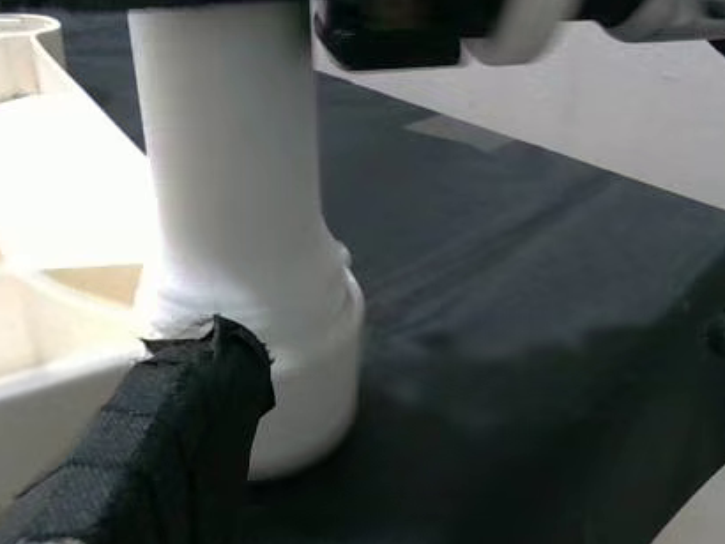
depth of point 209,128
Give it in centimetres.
16.6 cm

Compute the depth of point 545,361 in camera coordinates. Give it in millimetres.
246 mm

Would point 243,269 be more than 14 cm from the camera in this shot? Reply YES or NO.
YES

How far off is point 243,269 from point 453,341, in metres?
0.098 m

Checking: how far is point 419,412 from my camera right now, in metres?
0.222 m

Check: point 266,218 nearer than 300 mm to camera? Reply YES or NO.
YES

